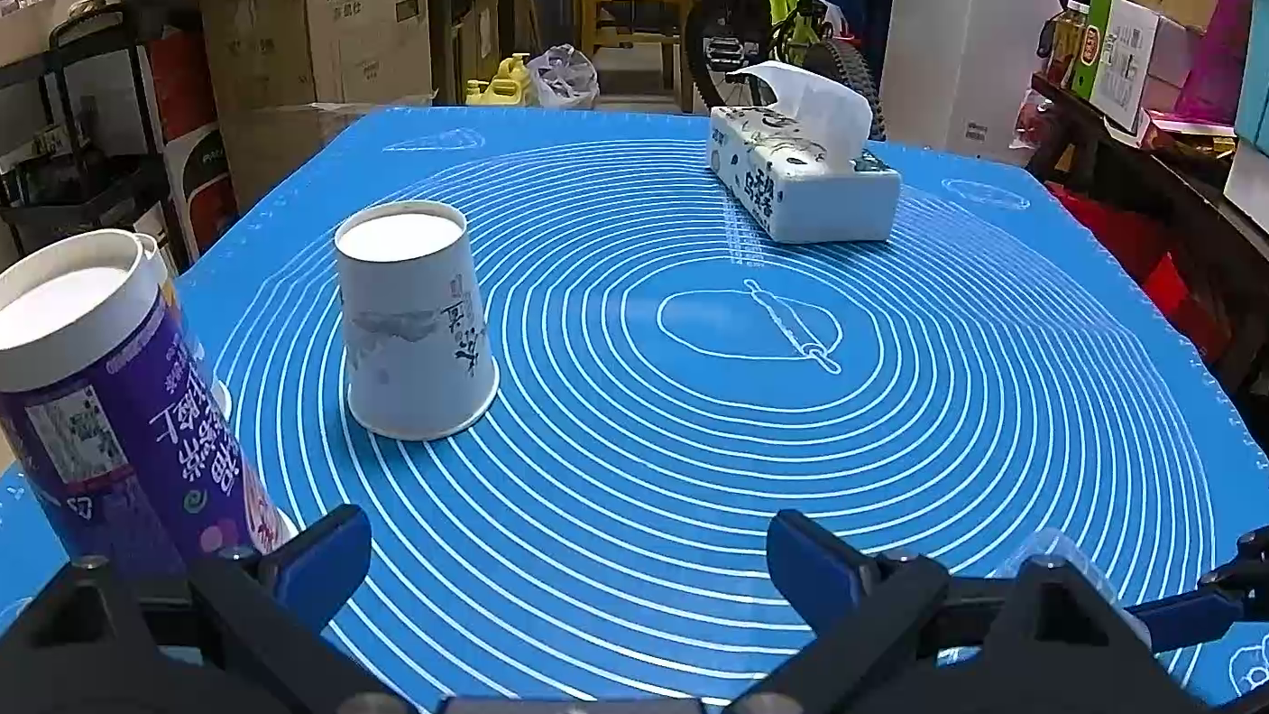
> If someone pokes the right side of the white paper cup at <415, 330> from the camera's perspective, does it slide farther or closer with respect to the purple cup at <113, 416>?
Closer
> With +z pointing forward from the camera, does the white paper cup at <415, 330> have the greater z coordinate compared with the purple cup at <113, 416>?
Yes
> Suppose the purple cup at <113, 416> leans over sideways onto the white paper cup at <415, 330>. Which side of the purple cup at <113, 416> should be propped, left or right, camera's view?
Right
